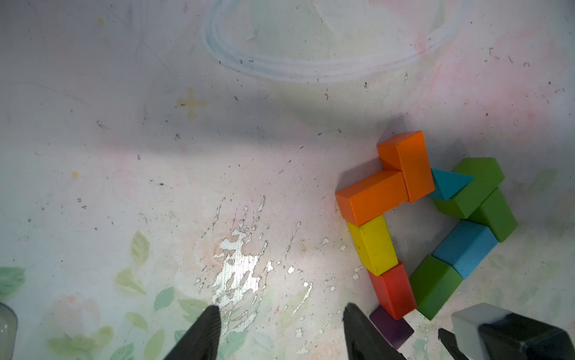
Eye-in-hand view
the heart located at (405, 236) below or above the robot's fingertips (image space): above
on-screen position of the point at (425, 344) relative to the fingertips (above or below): below
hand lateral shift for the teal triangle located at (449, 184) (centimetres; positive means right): +17
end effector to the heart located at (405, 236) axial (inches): 5
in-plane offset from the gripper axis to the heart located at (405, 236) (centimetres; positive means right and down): +15, +7
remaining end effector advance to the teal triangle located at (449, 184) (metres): 0.13
